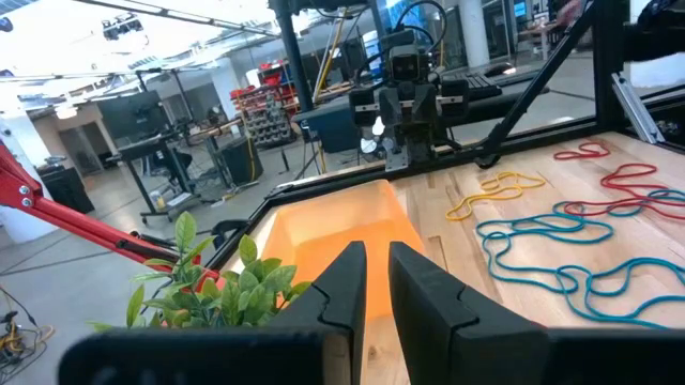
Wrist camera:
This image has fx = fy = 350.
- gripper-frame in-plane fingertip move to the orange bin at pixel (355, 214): 3 millimeters to the right, 131 millimeters down
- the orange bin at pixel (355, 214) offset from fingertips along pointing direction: 343 millimeters
